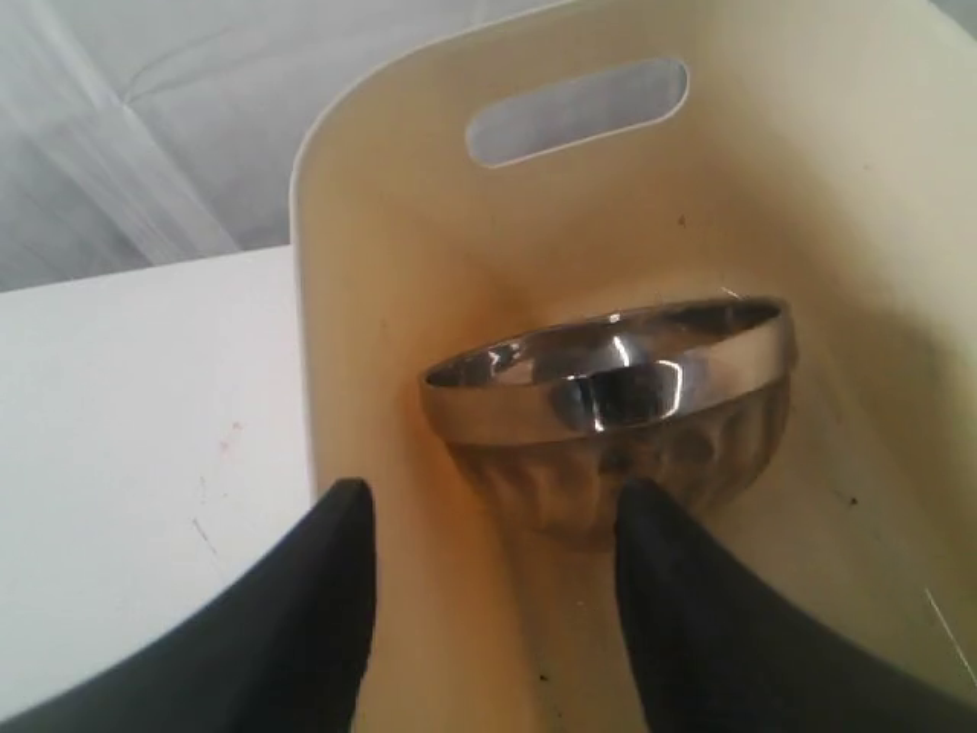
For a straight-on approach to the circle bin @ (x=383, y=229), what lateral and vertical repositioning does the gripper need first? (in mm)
Left: 36 mm and up: 15 mm
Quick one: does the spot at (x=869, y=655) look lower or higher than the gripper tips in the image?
Lower
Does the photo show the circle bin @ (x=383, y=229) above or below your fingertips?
Above
